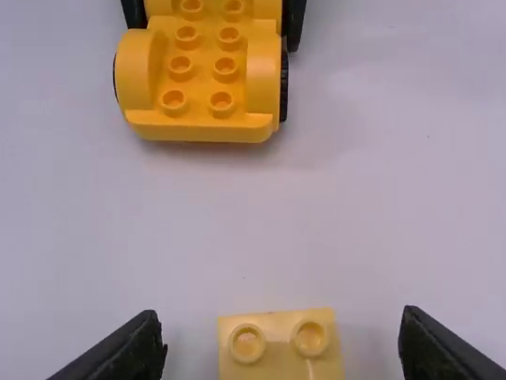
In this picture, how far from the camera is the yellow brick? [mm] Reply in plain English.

The yellow brick sits 94 millimetres from the camera.

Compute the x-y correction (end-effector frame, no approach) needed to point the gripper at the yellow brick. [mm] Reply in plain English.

The in-plane displacement between the gripper axis and the yellow brick amounts to 0 millimetres right and 7 millimetres down.

